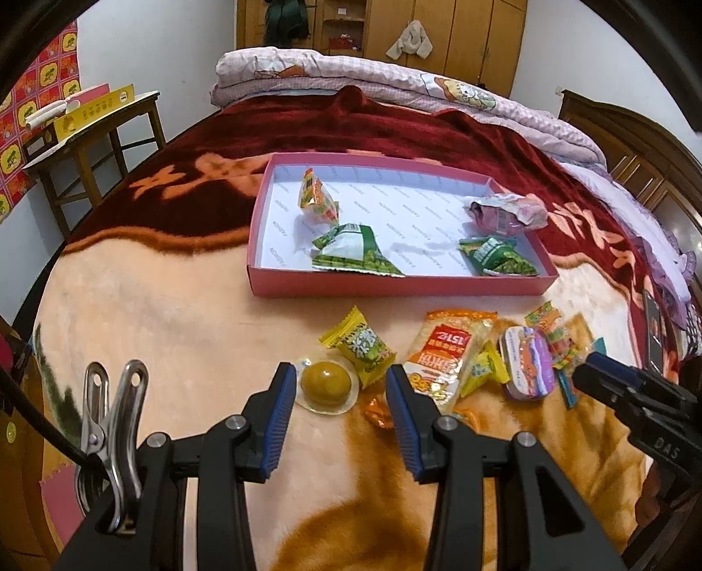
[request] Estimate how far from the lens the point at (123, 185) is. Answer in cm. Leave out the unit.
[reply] 30.0
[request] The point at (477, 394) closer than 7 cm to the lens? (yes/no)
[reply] No
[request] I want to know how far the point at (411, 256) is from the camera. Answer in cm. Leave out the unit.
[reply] 23.5
